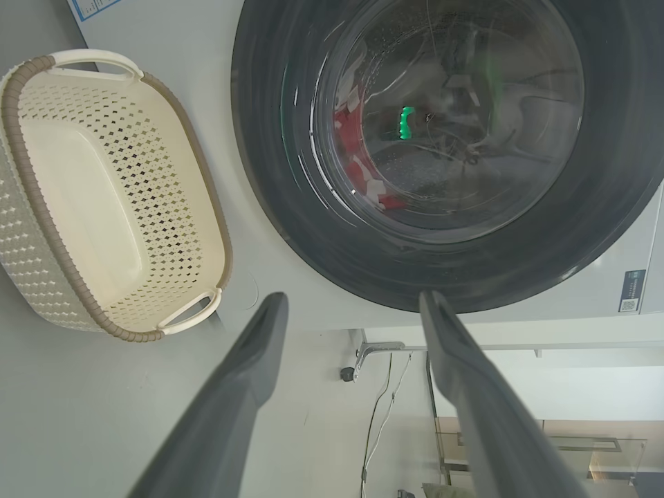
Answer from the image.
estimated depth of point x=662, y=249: 38.7 centimeters
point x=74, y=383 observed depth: 40.4 centimeters
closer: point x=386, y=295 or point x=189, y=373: Point x=386, y=295
